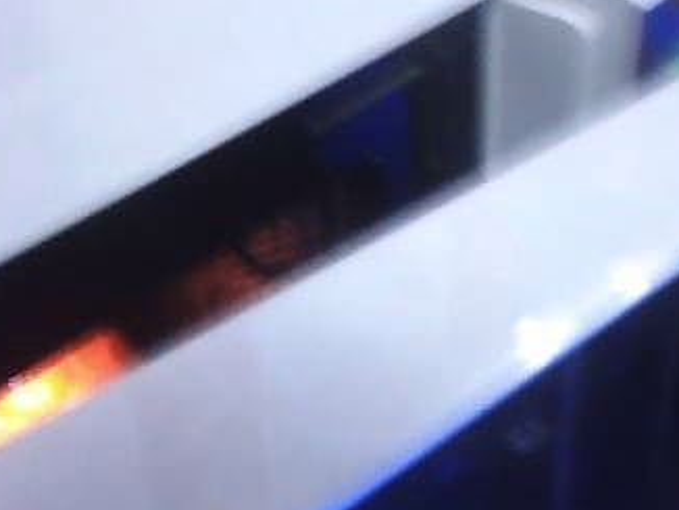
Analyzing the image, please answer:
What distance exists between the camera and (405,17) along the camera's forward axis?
199 millimetres

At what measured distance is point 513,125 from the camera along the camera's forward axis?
0.233 meters

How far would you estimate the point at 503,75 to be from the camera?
226 mm

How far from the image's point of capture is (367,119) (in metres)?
0.197

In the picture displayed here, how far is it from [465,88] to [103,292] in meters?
0.104

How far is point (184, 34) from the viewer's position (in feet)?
0.644

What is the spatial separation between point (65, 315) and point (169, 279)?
0.022 m

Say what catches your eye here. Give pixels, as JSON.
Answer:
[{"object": "microwave door", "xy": [396, 350]}]

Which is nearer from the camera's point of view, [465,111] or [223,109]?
[223,109]

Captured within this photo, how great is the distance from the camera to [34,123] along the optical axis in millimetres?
171

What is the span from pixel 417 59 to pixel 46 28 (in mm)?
79

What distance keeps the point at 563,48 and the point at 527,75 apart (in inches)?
0.50

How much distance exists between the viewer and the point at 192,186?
165 mm

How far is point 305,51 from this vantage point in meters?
0.189

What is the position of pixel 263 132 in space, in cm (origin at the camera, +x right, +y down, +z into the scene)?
(-1.4, -2.3, 17.3)

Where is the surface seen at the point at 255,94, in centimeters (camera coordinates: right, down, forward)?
(-1.6, -3.0, 17.6)

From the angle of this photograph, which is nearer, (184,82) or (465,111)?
(184,82)
